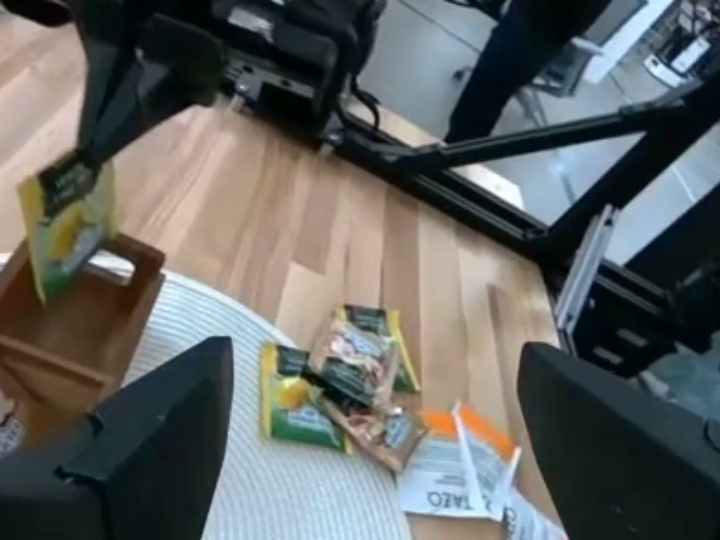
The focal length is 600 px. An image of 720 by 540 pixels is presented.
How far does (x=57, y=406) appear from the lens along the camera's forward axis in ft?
0.979

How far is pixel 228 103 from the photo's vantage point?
2.047 ft

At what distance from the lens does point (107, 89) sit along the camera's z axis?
0.274m

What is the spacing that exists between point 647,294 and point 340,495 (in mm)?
597

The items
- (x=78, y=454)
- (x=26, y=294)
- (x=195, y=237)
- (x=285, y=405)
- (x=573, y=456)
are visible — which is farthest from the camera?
(x=195, y=237)

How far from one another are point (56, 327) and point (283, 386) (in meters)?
0.150

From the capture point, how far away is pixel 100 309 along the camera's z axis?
356 millimetres

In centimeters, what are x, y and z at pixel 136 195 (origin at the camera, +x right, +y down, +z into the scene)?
(-17.7, -5.9, 46.2)

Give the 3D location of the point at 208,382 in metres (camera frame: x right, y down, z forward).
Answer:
(-0.022, 0.016, 0.086)

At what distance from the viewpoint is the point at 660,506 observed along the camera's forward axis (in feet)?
0.235

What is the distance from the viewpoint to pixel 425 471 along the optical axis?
423 mm

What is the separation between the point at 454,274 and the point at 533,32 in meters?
1.661

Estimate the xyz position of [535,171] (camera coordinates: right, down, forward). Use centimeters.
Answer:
(90.3, -50.9, 311.6)

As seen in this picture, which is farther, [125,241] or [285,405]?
[285,405]

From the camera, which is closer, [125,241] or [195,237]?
[125,241]

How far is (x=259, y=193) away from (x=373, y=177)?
0.175m

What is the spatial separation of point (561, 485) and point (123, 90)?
10.30 inches

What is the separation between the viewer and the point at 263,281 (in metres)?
0.473

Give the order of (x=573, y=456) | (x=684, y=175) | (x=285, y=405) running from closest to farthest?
(x=573, y=456)
(x=285, y=405)
(x=684, y=175)

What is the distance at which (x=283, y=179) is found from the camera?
1.920ft

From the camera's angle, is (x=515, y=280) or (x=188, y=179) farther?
(x=515, y=280)

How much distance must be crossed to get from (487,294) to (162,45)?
448 millimetres

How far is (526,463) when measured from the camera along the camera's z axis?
19.34 inches
